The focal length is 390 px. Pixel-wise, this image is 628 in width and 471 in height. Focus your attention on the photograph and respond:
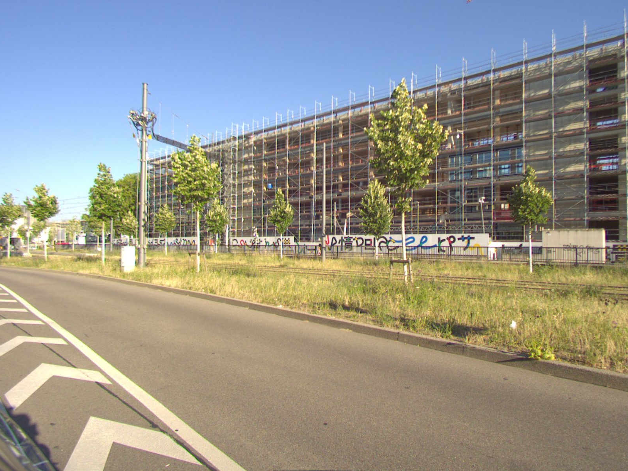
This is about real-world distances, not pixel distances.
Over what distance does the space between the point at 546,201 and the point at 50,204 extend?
34.2 metres

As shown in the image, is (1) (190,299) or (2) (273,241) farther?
(2) (273,241)

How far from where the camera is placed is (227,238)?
7293cm

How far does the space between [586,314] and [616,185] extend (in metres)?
42.0

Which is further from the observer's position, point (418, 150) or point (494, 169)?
point (494, 169)

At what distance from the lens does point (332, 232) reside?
56.9m

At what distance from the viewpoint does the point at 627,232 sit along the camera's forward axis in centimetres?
3518

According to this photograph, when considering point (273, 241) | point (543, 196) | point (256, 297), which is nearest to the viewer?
point (256, 297)

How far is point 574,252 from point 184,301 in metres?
34.0

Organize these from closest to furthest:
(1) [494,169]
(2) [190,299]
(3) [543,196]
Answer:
(2) [190,299], (3) [543,196], (1) [494,169]

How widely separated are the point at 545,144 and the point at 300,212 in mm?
37362

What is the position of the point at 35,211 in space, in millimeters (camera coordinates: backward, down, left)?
(-29795, -1738, 21016)

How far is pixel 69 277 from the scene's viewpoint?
1895cm

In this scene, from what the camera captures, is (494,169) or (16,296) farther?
(494,169)

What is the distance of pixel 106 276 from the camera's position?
17054mm

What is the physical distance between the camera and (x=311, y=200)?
2360 inches

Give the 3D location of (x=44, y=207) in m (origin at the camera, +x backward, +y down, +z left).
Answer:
(-29.48, -2.05, 20.12)

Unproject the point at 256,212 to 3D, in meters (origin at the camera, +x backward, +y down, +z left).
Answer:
(-67.23, -3.76, 9.76)

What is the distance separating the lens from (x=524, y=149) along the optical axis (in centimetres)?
4091

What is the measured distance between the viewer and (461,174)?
4595cm

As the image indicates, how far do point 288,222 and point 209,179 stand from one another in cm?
1849

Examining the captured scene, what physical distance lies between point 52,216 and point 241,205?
4076 centimetres

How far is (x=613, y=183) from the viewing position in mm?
40367
